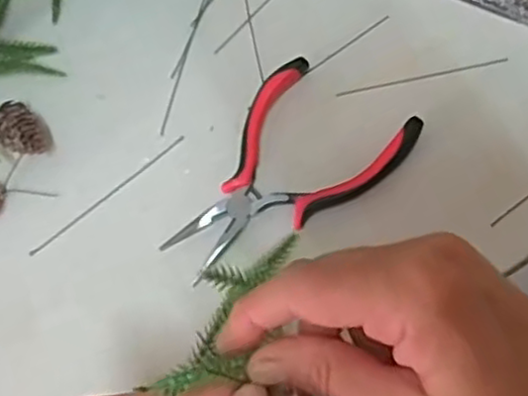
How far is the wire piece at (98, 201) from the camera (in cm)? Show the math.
Opposite edges: (29, 256), (183, 137)
Physical size parallel to the image plane: about 10.6 cm
Size in pixels = sqrt((183 - 29)^2 + (256 - 137)^2) = 195 px
Focal length: about 690 px
Distance from the camera = focal length * physical size / size in pixels = 690 * 10.6 / 195 = 37.5 cm
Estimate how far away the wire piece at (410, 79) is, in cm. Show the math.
Opposite edges: (335, 95), (507, 60)
Physical size parallel to the image plane: about 10.2 cm
Size in pixels = sqrt((507 - 335)^2 + (95 - 60)^2) = 176 px
Distance from the camera = focal length * physical size / size in pixels = 690 * 10.2 / 176 = 40.0 cm
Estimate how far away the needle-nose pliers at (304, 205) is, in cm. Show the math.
Opposite edges: (161, 249), (422, 122)
Physical size parallel to the image plane: about 15.4 cm
Size in pixels = sqrt((422 - 161)^2 + (249 - 122)^2) = 290 px
Distance from the camera = focal length * physical size / size in pixels = 690 * 15.4 / 290 = 36.6 cm
